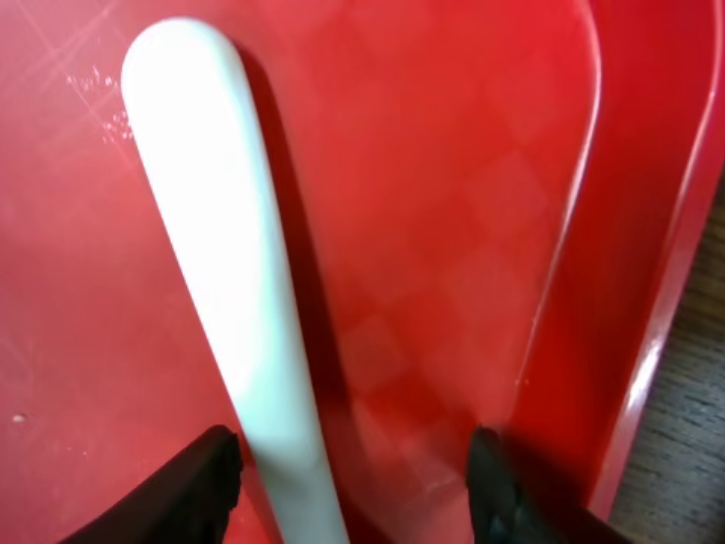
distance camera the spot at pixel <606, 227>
87 mm
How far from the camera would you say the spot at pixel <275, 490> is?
94 mm
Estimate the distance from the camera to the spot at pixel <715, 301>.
95 mm
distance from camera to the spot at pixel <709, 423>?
98 mm
